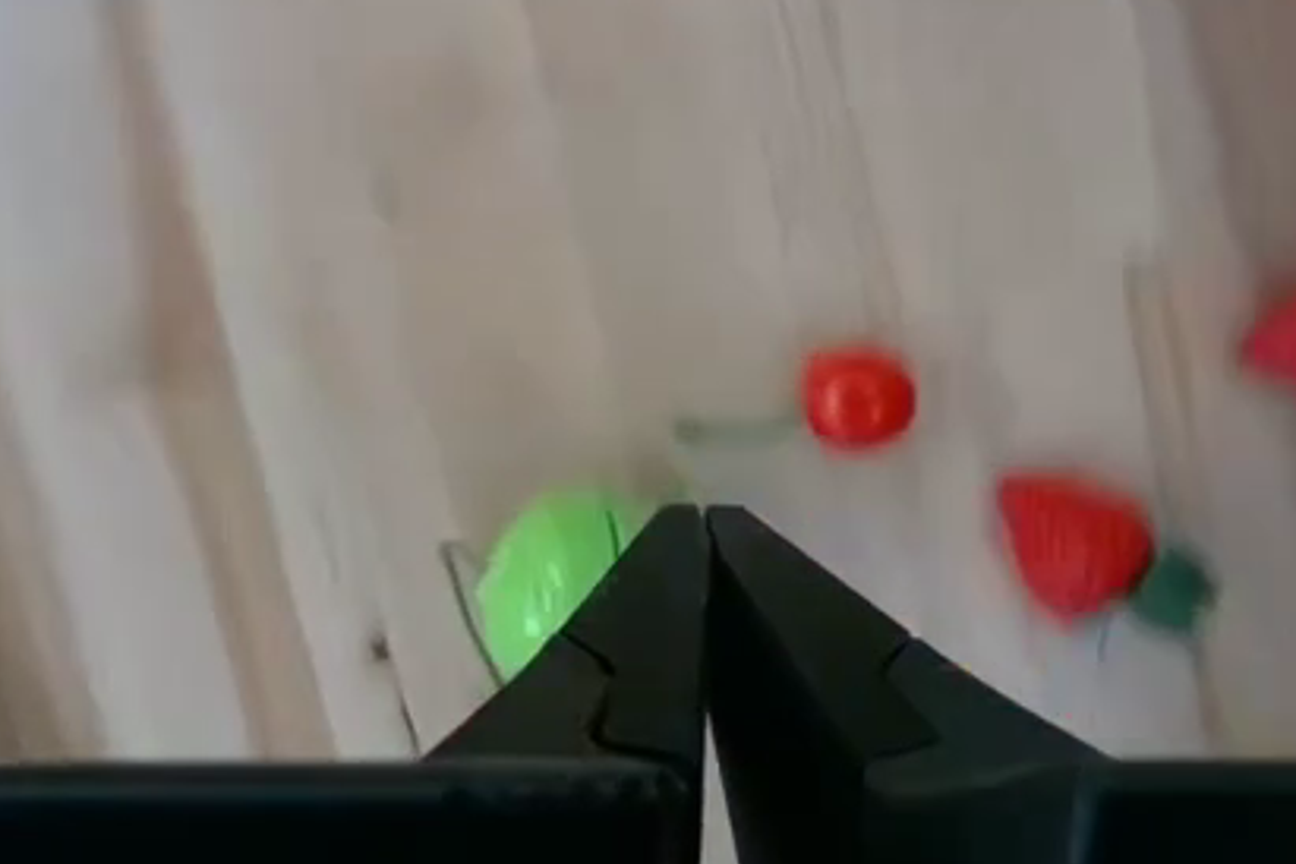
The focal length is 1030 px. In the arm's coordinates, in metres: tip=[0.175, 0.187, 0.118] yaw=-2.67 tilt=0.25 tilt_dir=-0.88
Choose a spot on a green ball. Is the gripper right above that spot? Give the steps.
Green ball: pixel (572, 531)
Spot straight below the gripper: (702, 403)
Gap right in the picture ≈ -0.030 m
Gap up in the picture ≈ -0.028 m
Picture right, in the arm's axes = (cos(yaw), sin(yaw)) = (cos(-2.67), sin(-2.67)) = (-0.891, -0.454)
Picture up, in the arm's axes = (-sin(yaw), cos(yaw)) = (0.454, -0.891)
Move = gap right · picture right + gap up · picture up = -0.030 · (-0.891, -0.454) + (-0.028) · (0.454, -0.891) = (0.014, 0.039) m
New position = tip + move = (0.175, 0.187) + (0.014, 0.039) = (0.189, 0.226) m
Distance to move = √(0.014² + 0.039²) = 0.041 m
Lined up (within 0.02 m)? 0.041 ≥ 0.02, so no
